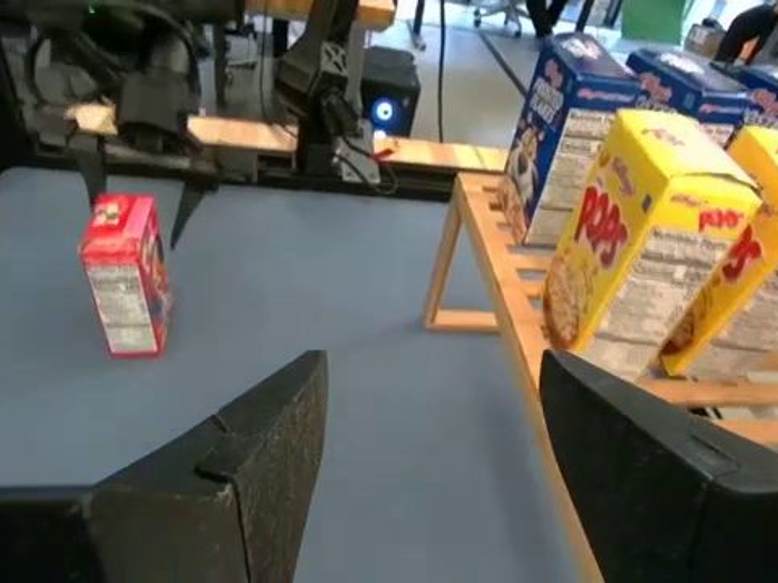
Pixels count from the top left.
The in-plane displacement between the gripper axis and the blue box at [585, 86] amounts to 0.10 meters right and 0.06 meters up.
